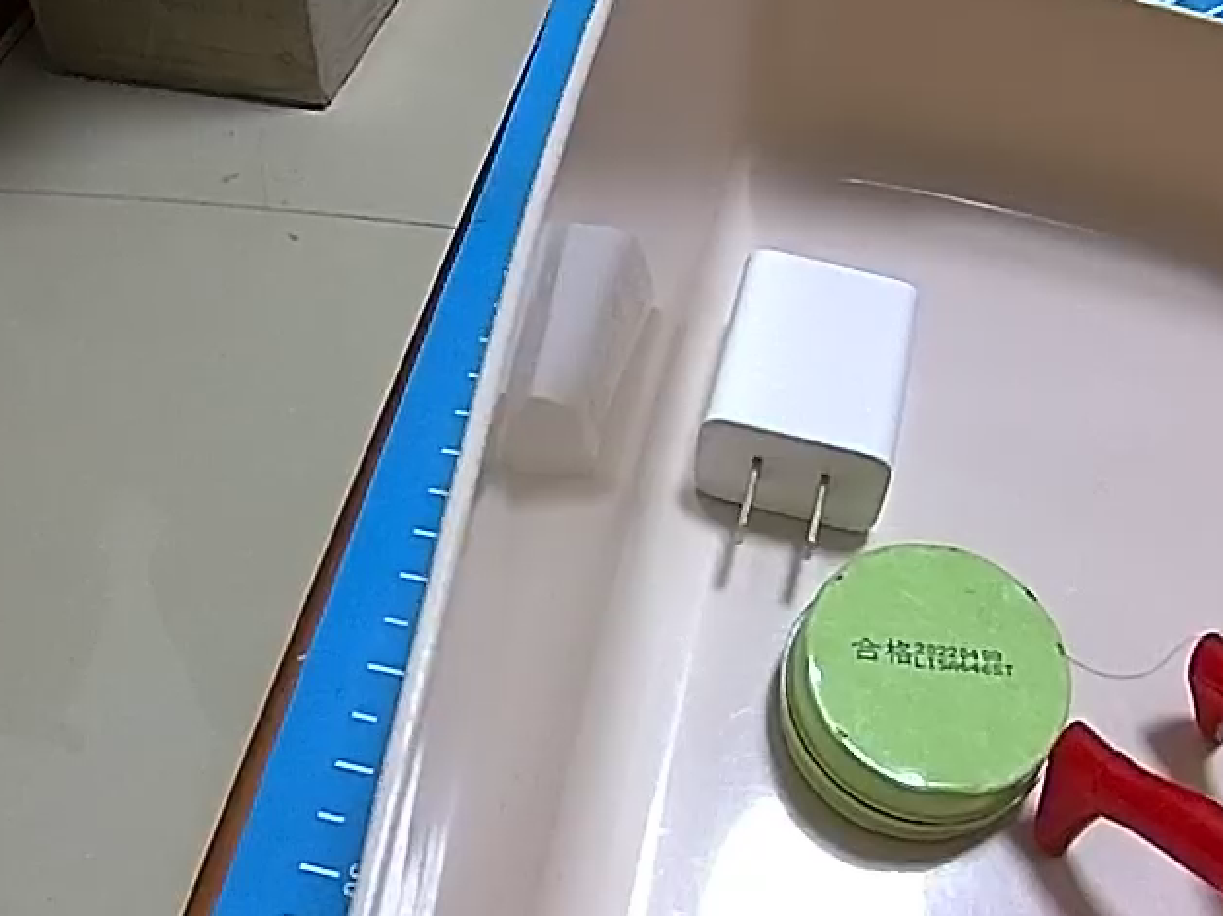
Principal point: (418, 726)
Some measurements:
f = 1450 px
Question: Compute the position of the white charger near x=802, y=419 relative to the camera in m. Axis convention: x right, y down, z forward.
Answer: (0.069, -0.044, 0.249)

